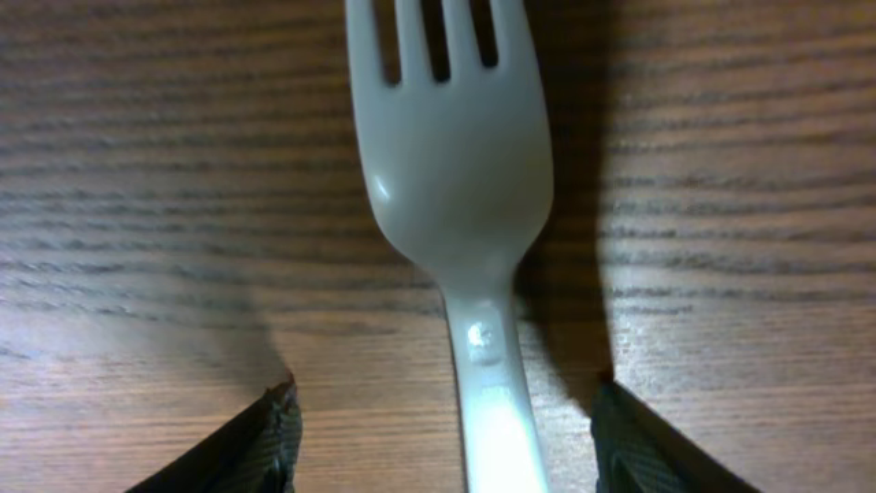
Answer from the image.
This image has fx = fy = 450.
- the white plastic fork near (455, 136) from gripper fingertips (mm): 59
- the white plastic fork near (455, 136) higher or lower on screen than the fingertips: higher
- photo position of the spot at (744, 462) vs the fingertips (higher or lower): lower
